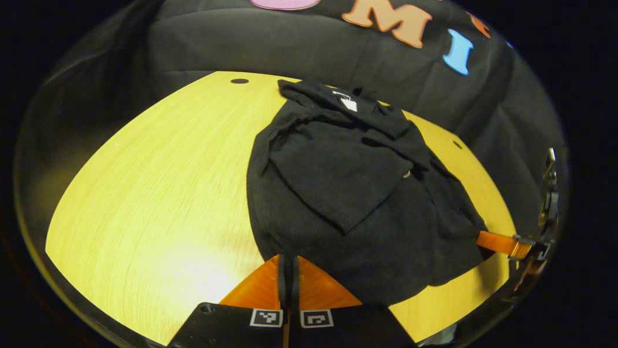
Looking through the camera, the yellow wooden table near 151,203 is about 14 cm away.
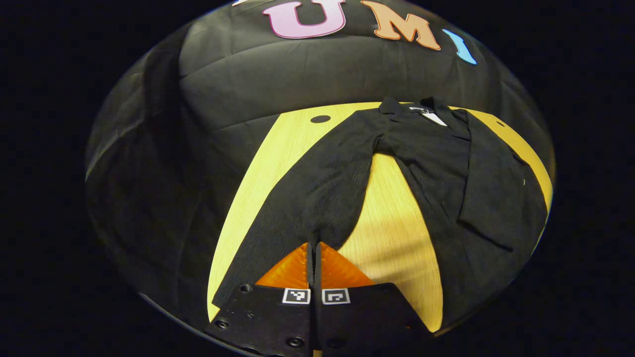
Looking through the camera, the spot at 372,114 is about 35 cm away.
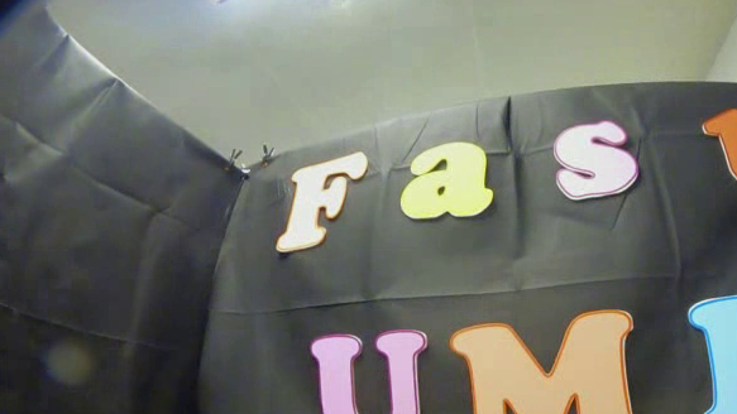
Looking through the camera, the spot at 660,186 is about 71 cm away.
